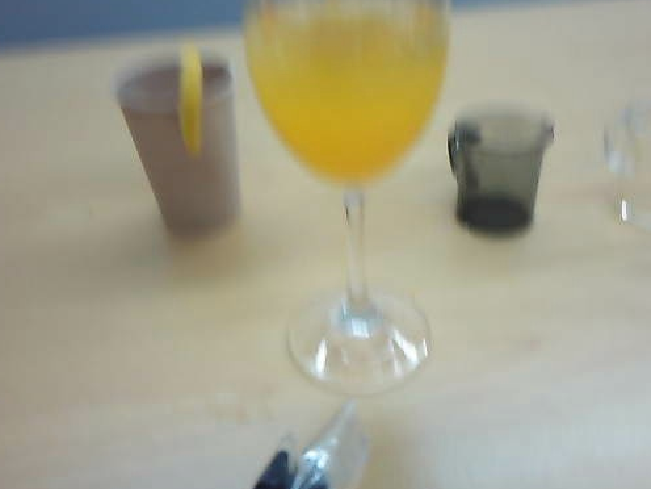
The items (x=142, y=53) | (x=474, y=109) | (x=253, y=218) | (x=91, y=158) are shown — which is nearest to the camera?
(x=253, y=218)

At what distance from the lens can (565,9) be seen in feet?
2.456

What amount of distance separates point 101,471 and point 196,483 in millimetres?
42

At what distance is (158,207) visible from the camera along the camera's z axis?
425 mm

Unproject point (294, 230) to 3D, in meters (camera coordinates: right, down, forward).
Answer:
(-0.020, -0.009, 0.394)

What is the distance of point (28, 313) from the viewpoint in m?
0.344

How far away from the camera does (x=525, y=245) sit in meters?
0.365

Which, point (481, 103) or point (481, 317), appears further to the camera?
point (481, 103)

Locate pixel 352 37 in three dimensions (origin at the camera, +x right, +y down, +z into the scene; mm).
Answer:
(9, -70, 201)

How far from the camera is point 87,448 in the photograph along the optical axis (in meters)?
0.270

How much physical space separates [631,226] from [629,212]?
0.058 ft

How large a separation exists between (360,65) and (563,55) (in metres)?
0.502

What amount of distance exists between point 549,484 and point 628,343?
96 mm

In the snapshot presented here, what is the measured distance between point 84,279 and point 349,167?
0.693ft

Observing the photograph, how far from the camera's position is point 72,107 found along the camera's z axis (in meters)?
0.574

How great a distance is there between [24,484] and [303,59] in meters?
0.210

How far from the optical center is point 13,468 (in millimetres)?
265

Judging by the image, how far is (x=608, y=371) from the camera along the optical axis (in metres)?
0.283

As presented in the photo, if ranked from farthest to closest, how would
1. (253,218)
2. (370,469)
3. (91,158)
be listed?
(91,158) > (253,218) > (370,469)

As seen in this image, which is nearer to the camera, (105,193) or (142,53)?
(105,193)

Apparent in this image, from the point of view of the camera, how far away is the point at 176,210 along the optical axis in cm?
38.6

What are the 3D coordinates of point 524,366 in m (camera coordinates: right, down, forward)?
(0.097, 0.059, 0.289)

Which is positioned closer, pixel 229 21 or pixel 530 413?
pixel 530 413
